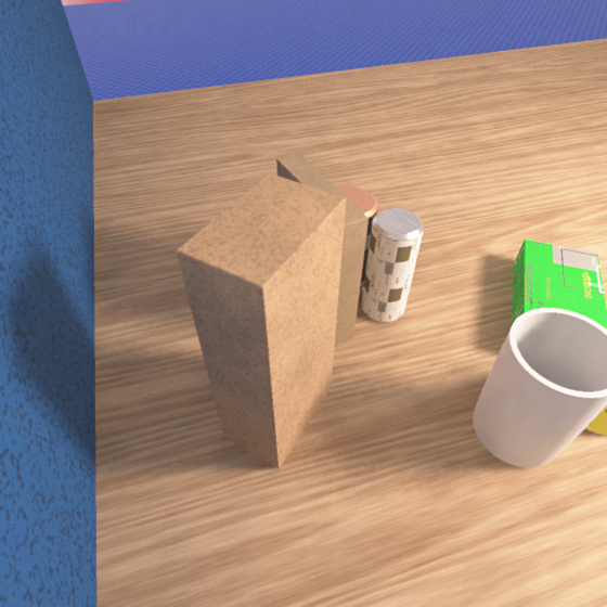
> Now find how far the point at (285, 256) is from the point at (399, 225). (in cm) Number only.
23
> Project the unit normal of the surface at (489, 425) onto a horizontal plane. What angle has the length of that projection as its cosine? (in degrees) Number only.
2
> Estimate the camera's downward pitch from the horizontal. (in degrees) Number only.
47
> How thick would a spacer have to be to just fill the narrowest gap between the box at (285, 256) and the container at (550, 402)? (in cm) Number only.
15
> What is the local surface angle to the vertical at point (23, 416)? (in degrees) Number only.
0
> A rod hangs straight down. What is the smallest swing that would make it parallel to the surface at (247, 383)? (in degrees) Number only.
0
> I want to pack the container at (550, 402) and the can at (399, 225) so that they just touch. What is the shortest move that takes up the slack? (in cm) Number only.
13
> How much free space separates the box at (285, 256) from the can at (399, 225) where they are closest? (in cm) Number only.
11
